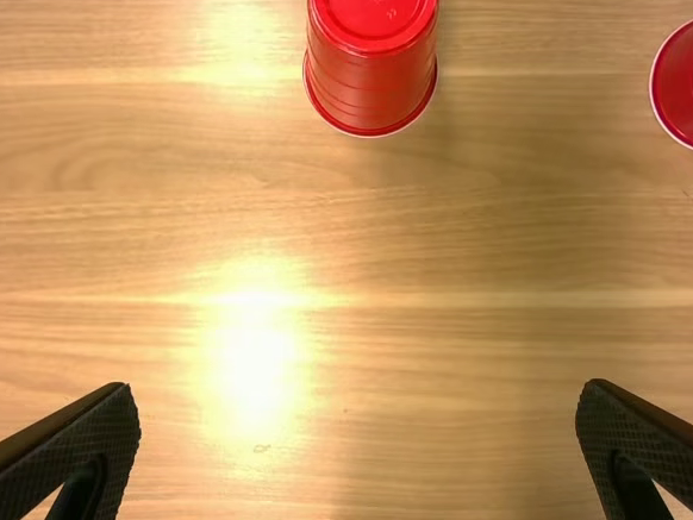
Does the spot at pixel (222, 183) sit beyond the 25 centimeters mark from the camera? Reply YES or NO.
YES
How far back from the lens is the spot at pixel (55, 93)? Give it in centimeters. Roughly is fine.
34
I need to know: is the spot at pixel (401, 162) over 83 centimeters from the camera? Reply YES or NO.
NO
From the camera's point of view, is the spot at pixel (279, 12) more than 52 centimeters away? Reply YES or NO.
NO
